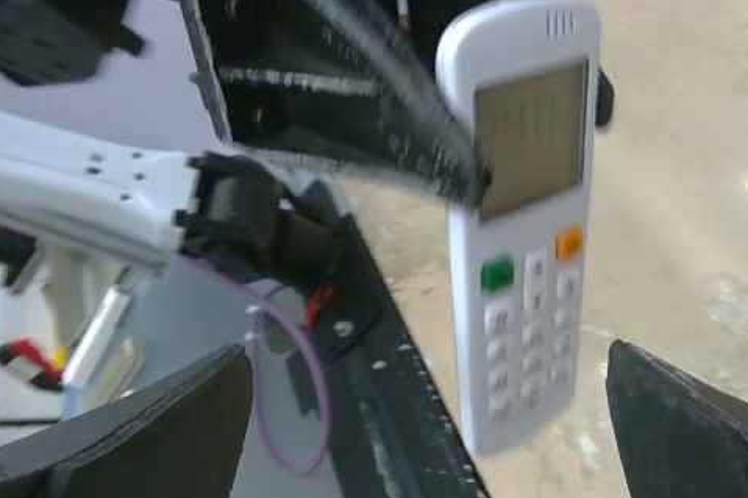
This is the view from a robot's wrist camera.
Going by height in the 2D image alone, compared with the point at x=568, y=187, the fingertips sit lower.
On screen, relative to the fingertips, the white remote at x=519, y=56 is higher.
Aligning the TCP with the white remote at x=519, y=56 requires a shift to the right.
